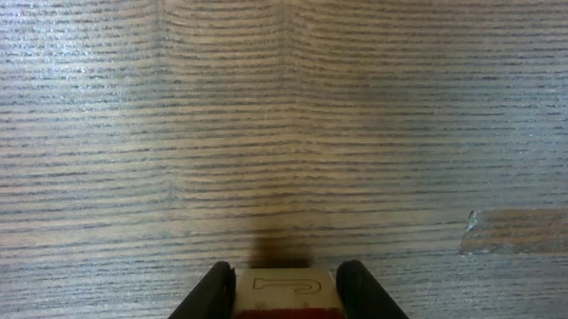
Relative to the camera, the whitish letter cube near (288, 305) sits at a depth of 79 mm.
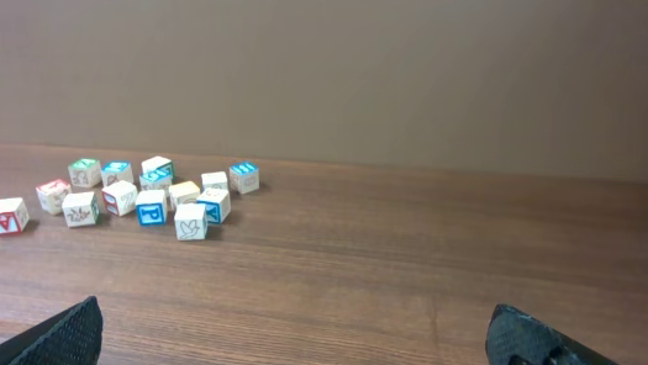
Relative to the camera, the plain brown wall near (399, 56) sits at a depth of 554 mm.
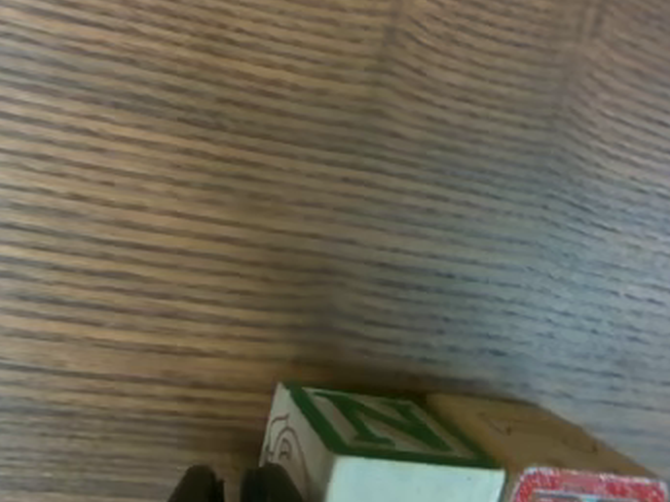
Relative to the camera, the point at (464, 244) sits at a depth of 125 mm.
